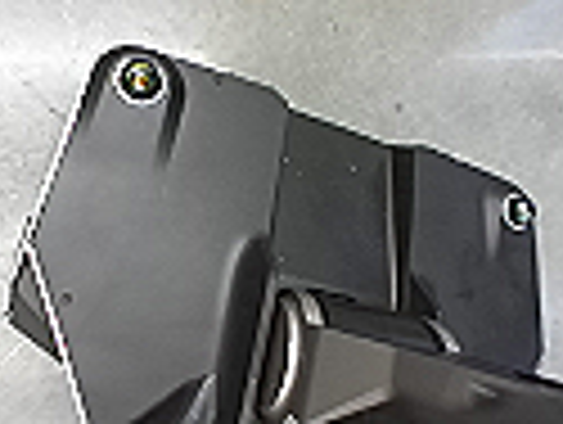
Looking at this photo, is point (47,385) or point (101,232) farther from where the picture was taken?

Point (47,385)

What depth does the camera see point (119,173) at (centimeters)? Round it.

Approx. 40 cm

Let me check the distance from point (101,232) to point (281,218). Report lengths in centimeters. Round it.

Approx. 20 cm

